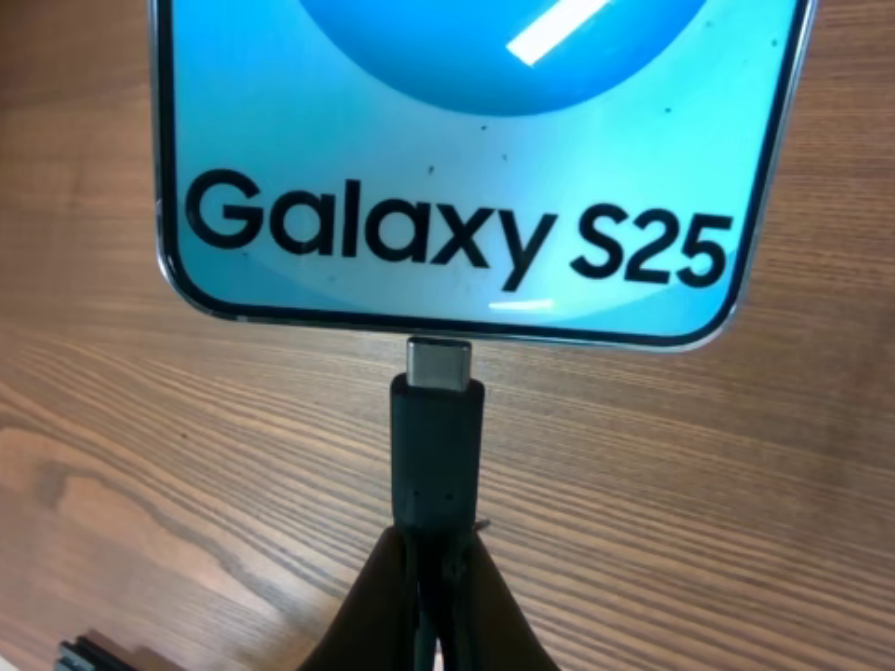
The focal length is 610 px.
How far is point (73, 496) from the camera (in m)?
0.518
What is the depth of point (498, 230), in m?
0.069
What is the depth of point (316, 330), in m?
0.423
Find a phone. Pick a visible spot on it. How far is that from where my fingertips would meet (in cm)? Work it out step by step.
Where the fingertips would meet: at (430, 556), depth ≈ 9.5 cm
Phone: at (457, 166), depth ≈ 6.7 cm
Forward = object depth - fingertip depth = 6.7 - 9.5 = -2.8 cm
Right of the fingertips ≈ 0.3 cm
Down from the fingertips ≈ -5.3 cm
Distance = sqrt(forward^2 + right^2 + down^2) = sqrt((-2.8)^2 + 0.3^2 + (-5.3)^2) = 6.0 cm
